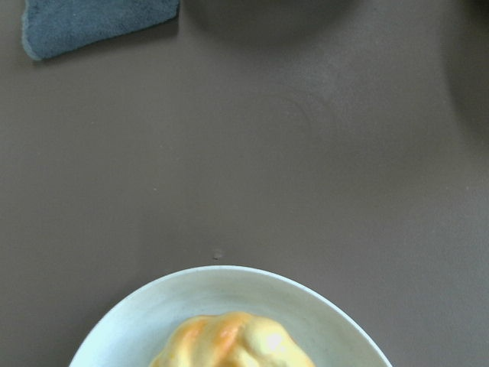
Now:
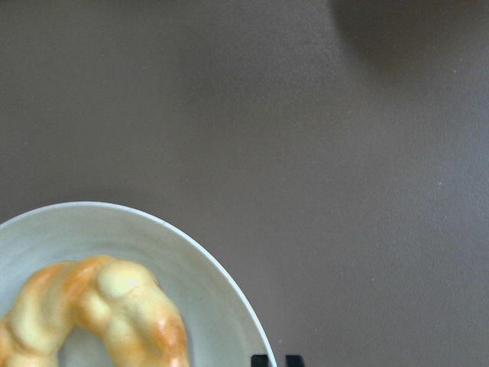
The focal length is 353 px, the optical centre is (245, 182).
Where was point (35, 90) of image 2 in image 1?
[147, 135]
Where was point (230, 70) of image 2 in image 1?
[344, 133]
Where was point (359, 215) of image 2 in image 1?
[469, 281]
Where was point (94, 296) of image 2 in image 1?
[243, 352]
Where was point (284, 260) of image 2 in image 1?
[397, 318]
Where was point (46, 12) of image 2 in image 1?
[156, 59]
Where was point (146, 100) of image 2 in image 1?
[260, 155]
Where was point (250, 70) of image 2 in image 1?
[363, 135]
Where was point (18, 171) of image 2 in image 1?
[131, 212]
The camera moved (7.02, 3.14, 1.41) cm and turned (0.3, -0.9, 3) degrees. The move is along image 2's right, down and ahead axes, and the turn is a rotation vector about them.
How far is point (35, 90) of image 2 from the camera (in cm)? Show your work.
In image 1: (147, 135)
Lens distortion: small
Without the rotation = (147, 135) rotated by (-0.3, 0.9, -3) degrees = (151, 142)
Parallax in x = 151 − 35 = 116 px
Pixels from centre = 151 − 245 = -94 px
Depth = (focal length × move right − pixels from centre × move ahead) / parallax = (353 × 7.02 − (-94) × 1.41) / 116 = (2478.06 − (-132.54)) / 116 = 2610.6 / 116 = 22.5 cm
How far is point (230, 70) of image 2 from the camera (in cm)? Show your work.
In image 1: (344, 133)
Lens distortion: small
Without the rotation = (344, 133) rotated by (-0.3, 0.9, -3) degrees = (347, 129)
Parallax in x = 347 − 230 = 117 px
Pixels from centre = 347 − 245 = 102 px
Depth = (focal length × move right − pixels from centre × move ahead) / parallax = (353 × 7.02 − 102 × 1.41) / 117 = (2478.06 − 143.82) / 117 = 2334.24 / 117 = 20.0 cm
